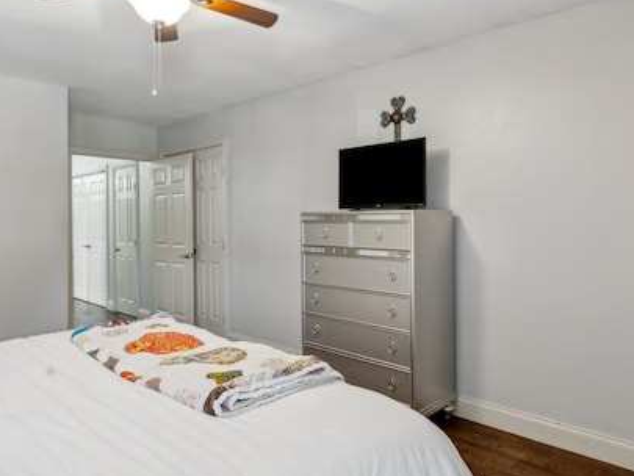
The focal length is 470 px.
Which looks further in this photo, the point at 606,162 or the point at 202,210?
the point at 202,210

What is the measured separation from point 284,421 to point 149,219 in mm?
4938

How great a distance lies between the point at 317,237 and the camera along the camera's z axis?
3.30m

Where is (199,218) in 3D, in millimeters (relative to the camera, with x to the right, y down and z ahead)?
(-1256, -215, 5085)

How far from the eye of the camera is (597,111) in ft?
8.17

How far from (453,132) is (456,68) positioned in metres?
0.42

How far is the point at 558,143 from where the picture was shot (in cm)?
264

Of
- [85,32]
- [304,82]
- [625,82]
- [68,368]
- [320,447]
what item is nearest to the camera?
[320,447]

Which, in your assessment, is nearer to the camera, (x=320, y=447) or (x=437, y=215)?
(x=320, y=447)

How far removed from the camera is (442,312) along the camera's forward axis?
9.74ft

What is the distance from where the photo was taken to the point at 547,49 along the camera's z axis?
2.65 meters

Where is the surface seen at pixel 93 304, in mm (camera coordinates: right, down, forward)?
(-3421, 1009, 7330)

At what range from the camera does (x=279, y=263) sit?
14.0ft

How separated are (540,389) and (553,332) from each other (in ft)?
1.13

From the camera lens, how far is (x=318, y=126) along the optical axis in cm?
389

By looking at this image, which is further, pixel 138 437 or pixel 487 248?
pixel 487 248

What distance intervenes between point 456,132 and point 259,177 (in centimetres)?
200

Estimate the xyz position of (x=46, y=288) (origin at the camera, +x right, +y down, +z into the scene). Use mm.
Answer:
(-2242, 417, 3969)

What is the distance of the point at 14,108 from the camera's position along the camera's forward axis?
3780 mm

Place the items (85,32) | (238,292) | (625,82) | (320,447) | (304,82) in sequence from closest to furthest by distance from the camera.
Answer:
(320,447)
(625,82)
(85,32)
(304,82)
(238,292)

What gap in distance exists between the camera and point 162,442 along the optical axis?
1315 millimetres

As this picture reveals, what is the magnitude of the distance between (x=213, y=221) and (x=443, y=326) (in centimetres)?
277

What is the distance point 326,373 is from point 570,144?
6.21ft
